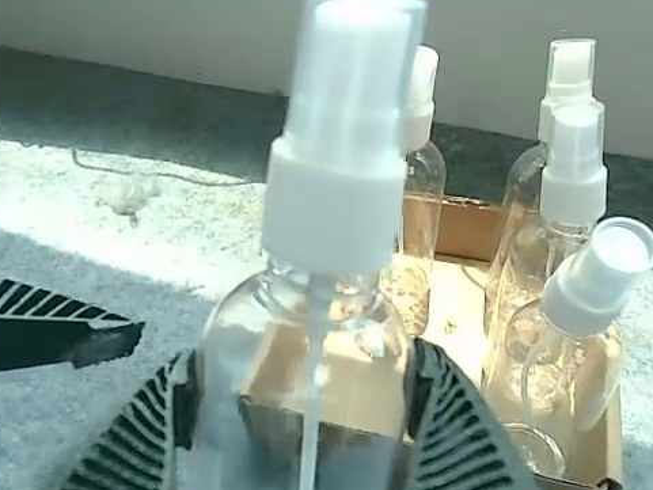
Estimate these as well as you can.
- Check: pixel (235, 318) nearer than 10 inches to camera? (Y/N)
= Y
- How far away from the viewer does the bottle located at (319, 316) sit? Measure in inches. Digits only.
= 4.3
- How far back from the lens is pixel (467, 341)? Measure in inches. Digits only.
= 12.6
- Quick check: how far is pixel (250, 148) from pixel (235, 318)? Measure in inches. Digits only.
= 13.9
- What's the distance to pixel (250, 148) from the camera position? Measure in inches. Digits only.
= 18.1
